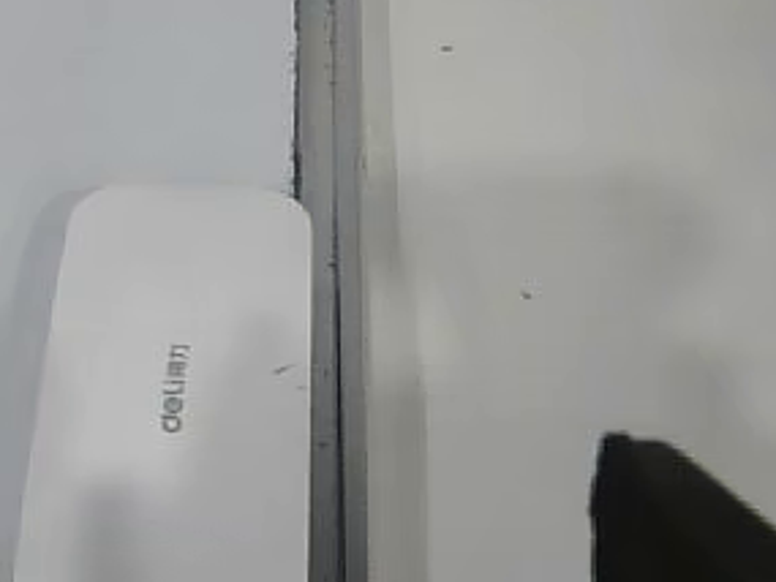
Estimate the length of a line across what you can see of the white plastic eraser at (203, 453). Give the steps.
Real size ≈ 6.0 cm
Edge pixels: (30, 448), (308, 457)
Size in the image = √((308 - 30)² + (457 - 448)²) = 278 px
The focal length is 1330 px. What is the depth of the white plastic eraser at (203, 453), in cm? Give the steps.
Depth = focal length × real size / size in the image = 1330 × 6.0 / 278 = 28.7 cm
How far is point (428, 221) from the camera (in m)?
0.371
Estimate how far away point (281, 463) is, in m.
0.284
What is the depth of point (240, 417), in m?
0.290
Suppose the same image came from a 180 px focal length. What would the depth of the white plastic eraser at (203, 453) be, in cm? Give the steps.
Depth = focal length × real size / size in the image = 180 × 6.0 / 278 = 3.9 cm
